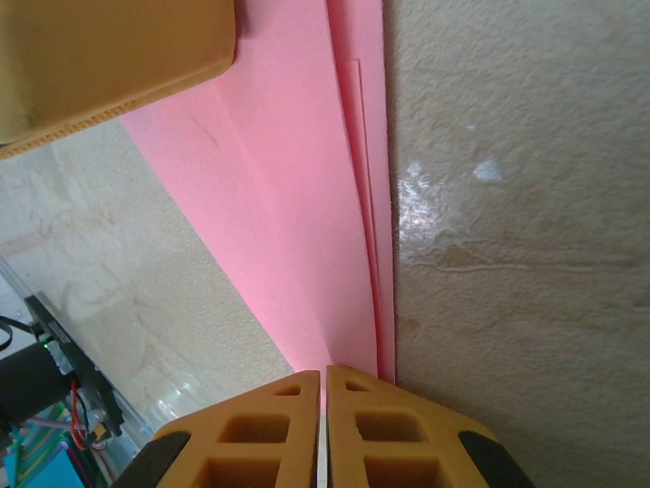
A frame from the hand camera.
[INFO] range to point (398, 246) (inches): 2.7
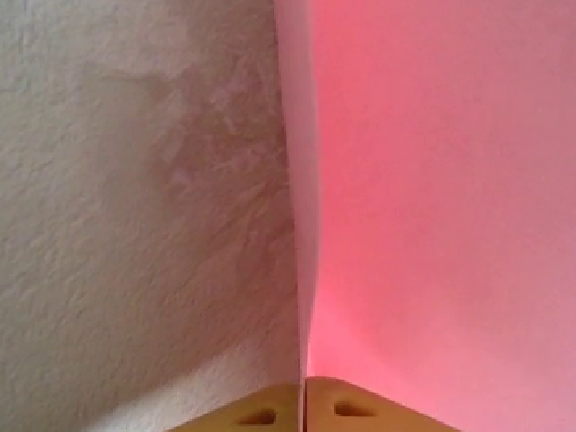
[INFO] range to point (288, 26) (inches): 3.5
